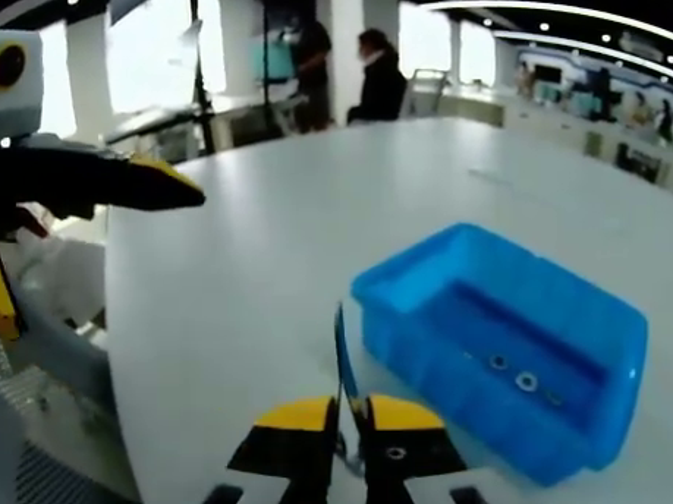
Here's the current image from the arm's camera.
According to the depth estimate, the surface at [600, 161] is 0.663 m from the camera.
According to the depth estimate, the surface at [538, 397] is 0.148 m from the camera.
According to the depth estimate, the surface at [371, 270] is 0.186 m from the camera.
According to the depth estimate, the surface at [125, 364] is 0.183 m from the camera.
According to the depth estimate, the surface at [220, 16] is 3.000 m from the camera.
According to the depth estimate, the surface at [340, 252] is 0.303 m from the camera.
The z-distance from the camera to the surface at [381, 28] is 3.038 m.
